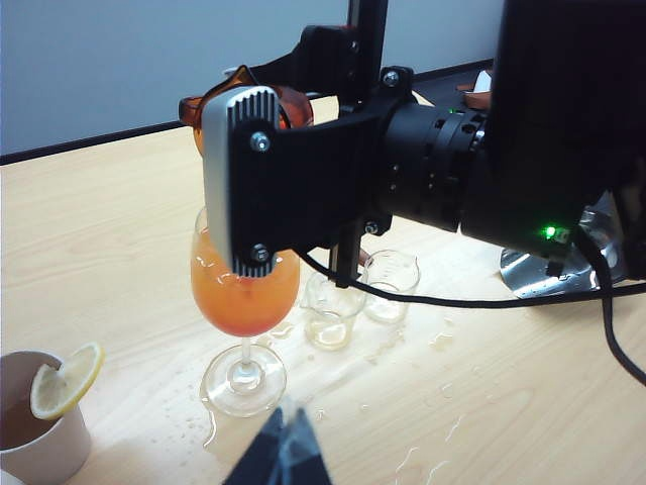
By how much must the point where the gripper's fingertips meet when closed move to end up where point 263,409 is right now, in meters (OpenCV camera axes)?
(-0.052, 0.112, 0.321)

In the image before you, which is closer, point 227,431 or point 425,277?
point 227,431

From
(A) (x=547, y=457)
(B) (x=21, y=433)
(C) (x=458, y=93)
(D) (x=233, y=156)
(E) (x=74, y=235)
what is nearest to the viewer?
(D) (x=233, y=156)

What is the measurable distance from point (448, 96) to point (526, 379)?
2512mm

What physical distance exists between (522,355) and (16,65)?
1787 mm

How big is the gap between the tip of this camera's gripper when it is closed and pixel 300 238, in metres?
0.110

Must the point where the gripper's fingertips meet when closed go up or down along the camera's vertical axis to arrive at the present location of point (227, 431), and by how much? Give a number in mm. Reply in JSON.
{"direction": "down", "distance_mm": 125}

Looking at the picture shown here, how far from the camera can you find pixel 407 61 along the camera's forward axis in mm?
2642

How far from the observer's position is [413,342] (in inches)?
19.21

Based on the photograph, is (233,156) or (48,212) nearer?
(233,156)

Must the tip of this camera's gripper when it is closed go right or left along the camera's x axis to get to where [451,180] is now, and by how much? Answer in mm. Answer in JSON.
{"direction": "right", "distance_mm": 64}

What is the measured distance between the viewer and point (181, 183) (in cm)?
62.5

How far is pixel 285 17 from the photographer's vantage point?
2008mm

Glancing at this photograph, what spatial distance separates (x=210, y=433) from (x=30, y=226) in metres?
0.339

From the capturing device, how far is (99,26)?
1.602 metres

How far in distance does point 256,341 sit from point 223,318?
6.46 inches

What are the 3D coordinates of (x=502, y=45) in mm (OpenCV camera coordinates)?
(63, -73, 170)

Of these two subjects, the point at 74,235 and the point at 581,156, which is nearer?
the point at 581,156

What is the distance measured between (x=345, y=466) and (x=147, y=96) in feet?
6.059

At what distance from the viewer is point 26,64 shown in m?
1.551

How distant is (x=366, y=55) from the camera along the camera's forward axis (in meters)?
0.218

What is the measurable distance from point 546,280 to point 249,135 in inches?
19.40

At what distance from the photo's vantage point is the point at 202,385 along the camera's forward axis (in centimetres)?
42.6

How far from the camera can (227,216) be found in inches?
6.86

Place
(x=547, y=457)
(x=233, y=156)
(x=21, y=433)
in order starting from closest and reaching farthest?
(x=233, y=156)
(x=21, y=433)
(x=547, y=457)

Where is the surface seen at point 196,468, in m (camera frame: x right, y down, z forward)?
(-0.110, 0.183, 0.376)

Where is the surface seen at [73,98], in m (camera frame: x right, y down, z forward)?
(-0.962, -0.541, 1.716)
